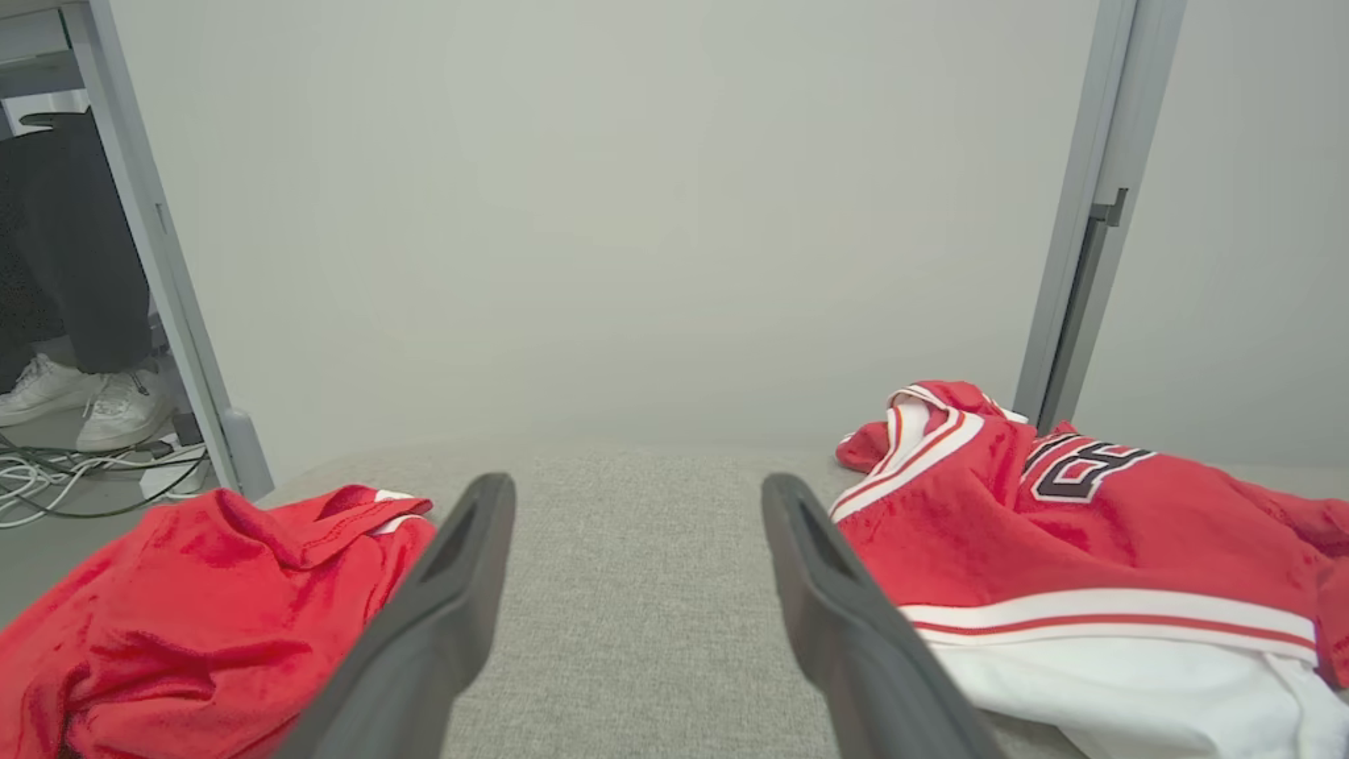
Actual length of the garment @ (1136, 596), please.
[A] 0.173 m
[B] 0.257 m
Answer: [B] 0.257 m
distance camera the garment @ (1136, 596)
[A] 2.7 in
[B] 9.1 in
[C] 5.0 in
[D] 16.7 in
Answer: [B] 9.1 in
